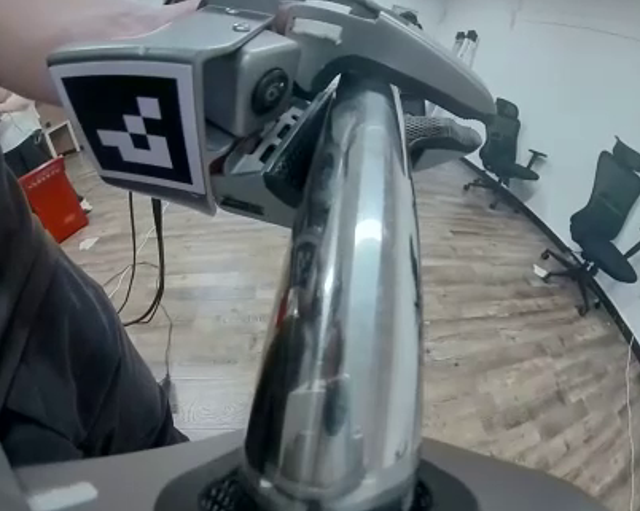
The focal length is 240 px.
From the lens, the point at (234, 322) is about 101 cm away.
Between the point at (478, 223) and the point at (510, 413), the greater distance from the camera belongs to the point at (478, 223).
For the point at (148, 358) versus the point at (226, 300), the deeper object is the point at (226, 300).
